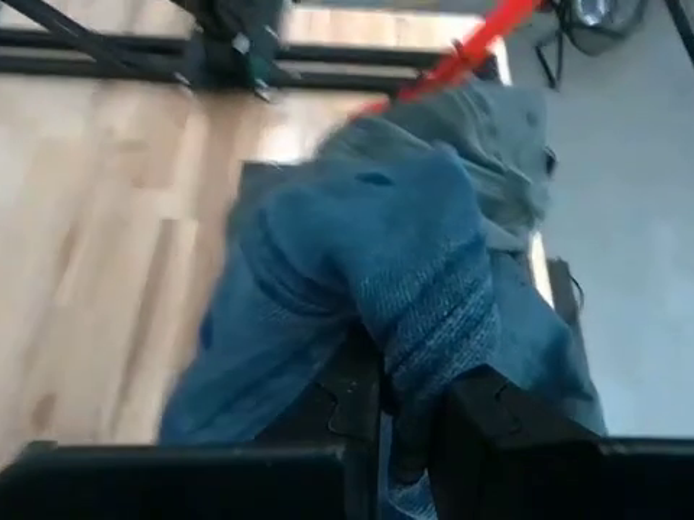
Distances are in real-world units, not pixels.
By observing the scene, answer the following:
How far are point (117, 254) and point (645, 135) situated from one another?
6.463ft

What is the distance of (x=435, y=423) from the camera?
8.0 centimetres

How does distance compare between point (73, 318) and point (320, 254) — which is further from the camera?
point (73, 318)

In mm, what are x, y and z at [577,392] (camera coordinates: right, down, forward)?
(103, 59, 205)

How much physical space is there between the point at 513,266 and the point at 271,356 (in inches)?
5.71

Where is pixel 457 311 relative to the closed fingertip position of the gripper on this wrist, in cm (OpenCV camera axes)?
(0.8, -0.9, -2.1)

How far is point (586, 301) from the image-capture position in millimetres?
1441

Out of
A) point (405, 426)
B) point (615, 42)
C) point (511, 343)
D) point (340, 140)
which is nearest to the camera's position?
point (405, 426)

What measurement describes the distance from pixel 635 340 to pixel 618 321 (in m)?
0.071

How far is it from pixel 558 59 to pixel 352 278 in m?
2.231

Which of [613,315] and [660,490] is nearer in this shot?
[660,490]

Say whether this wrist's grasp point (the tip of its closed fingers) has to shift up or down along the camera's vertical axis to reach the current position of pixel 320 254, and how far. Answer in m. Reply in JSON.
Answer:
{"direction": "up", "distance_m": 0.020}

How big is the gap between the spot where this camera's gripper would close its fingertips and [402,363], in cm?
2.4

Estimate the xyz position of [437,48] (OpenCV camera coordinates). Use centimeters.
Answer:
(13.7, -32.0, 70.4)

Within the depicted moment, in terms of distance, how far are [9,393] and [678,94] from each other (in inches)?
94.36

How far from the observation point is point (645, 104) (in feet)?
6.162

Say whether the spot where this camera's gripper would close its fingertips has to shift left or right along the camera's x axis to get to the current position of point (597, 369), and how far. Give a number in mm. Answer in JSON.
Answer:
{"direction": "right", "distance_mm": 716}

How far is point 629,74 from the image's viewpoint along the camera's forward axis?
1.960 meters

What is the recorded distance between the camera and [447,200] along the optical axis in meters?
0.098

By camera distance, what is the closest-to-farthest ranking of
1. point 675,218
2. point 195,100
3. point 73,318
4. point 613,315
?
point 73,318 → point 195,100 → point 613,315 → point 675,218

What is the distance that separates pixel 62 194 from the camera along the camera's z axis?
1.860ft

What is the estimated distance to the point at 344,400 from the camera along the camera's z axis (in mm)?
68

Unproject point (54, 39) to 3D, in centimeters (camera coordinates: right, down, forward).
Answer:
(-41.5, -31.3, 66.8)

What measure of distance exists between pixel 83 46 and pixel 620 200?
1.672 metres

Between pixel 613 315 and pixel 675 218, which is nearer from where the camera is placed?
pixel 613 315

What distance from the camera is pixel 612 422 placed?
126.9 centimetres

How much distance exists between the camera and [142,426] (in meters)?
0.446
